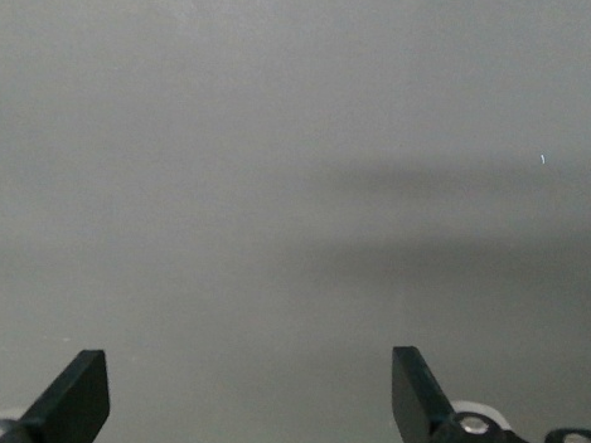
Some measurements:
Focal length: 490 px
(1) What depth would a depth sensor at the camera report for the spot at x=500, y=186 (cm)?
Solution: 48.0
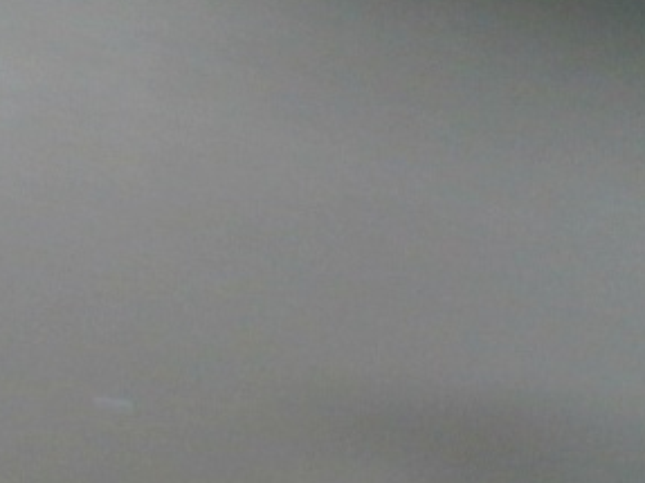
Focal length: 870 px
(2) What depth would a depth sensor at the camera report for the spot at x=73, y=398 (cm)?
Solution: 47.3
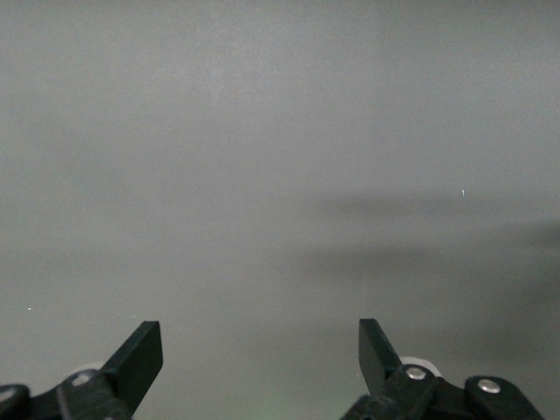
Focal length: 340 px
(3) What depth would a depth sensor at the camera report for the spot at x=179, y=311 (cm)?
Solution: 55.8
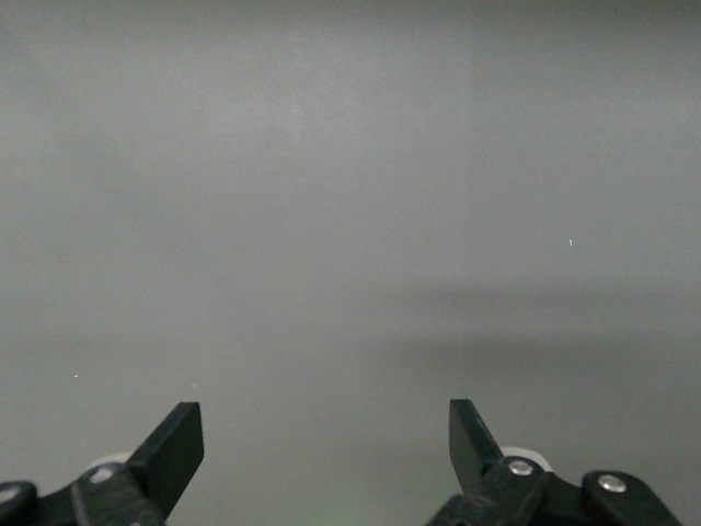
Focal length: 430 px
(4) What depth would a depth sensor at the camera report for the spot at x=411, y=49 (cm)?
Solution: 49.9
